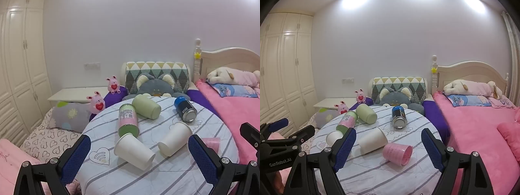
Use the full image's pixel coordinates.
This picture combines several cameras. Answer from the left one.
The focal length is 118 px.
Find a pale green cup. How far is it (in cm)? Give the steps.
Pixel: (146, 108)
Edges: (133, 99), (159, 114)
Apparent span = sqrt((159 - 133)^2 + (114 - 99)^2) = 30 px
Real span ≈ 12.0 cm
Distance = focal length * real span / apparent span = 118 * 12.0 / 30 = 47.2 cm
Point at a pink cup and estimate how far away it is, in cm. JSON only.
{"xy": [212, 143], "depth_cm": 25.0}
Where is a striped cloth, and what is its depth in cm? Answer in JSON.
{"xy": [141, 186], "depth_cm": 21.8}
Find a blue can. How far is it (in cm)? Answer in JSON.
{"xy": [185, 109], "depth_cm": 41.5}
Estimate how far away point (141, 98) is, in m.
0.472
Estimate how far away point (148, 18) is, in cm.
105.9
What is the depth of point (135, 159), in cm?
24.8
